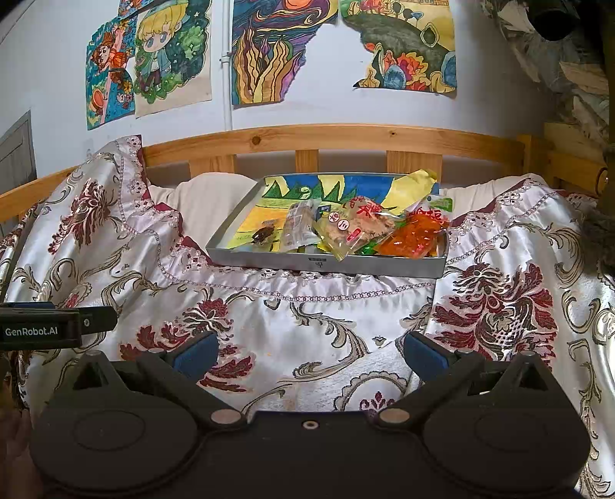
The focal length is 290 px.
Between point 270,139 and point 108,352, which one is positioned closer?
point 108,352

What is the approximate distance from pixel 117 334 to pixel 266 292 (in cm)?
19.9

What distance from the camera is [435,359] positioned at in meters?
0.096

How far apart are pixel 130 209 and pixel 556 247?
2.396ft

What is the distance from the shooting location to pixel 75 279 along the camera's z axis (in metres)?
0.311

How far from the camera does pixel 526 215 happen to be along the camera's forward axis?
33.6 centimetres

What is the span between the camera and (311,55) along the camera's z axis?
521 millimetres

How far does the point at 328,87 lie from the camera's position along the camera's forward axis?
1.813 feet

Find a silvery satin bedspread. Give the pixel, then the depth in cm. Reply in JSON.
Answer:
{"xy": [308, 307], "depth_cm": 32.8}

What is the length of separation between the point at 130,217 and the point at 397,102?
60.4 cm

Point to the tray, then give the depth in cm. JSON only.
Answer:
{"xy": [327, 266], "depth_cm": 38.2}

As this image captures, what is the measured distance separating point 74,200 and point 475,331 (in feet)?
2.112

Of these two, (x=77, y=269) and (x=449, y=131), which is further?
(x=449, y=131)

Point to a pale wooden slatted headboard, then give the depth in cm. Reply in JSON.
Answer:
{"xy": [346, 138], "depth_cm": 53.8}

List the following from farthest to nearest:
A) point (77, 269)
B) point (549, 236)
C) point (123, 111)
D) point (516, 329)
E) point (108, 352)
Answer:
point (123, 111)
point (77, 269)
point (549, 236)
point (108, 352)
point (516, 329)

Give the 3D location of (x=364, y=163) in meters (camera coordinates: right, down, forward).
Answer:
(0.110, -0.210, 0.564)

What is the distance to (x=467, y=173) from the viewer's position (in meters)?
0.528

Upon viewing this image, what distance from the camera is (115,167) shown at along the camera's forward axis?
0.471 meters

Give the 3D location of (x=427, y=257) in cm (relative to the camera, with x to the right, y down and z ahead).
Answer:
(14.5, -0.9, 34.0)

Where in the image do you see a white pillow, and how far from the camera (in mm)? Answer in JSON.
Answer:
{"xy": [200, 200], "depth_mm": 541}

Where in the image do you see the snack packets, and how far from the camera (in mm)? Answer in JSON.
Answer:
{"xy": [358, 230], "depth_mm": 367}

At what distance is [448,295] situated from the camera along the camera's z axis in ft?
0.922
